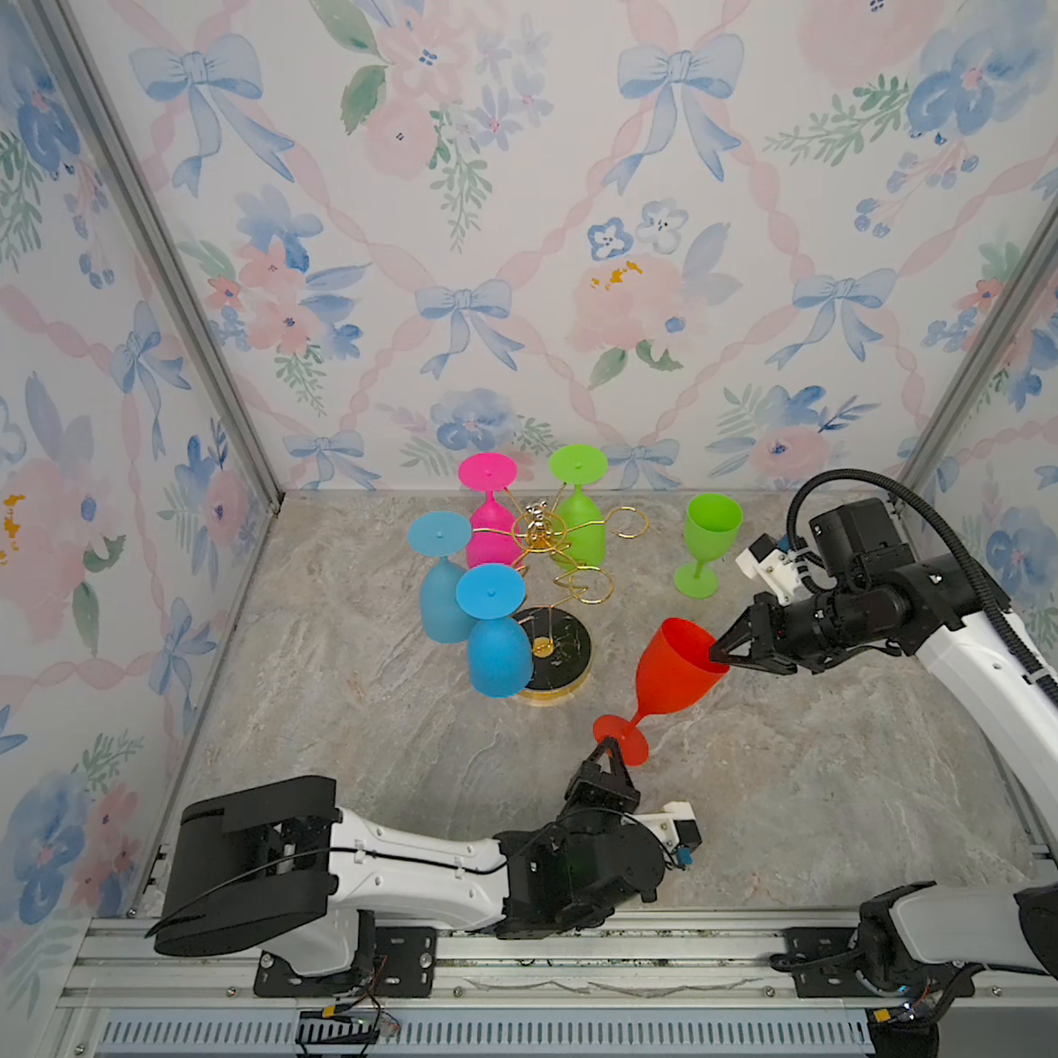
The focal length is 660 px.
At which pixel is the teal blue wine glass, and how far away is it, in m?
(442, 535), 0.773 m
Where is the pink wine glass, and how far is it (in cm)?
(495, 536), 77.5 cm
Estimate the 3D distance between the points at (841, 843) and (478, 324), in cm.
89.1
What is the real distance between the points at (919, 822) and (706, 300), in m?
0.78
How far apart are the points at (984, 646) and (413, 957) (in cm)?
67.3
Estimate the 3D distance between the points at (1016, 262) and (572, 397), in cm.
66.0
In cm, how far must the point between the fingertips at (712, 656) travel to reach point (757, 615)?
8.2
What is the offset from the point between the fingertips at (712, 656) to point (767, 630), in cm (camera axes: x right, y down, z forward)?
2.9, -3.8, -9.6
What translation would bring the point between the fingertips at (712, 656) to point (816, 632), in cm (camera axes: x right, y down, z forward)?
7.2, -3.8, -10.8
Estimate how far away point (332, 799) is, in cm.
47.2
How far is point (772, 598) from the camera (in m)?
0.66
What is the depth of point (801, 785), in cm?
89.6
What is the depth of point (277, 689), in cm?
98.3
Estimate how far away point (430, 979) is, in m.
0.75
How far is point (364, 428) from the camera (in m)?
1.16
